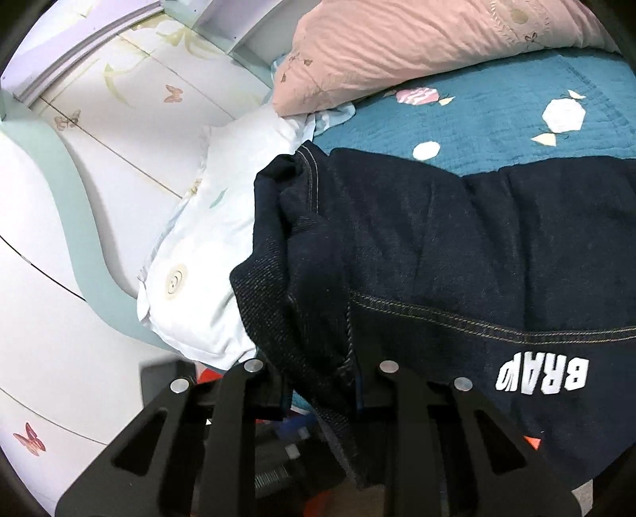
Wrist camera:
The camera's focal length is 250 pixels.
Locate a dark denim garment and estimate the distance from the camera (cm). Format: JSON Answer: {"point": [457, 246], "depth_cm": 16}
Point to a white pillow, then give the depth in cm. Format: JSON Answer: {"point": [214, 222], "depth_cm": 44}
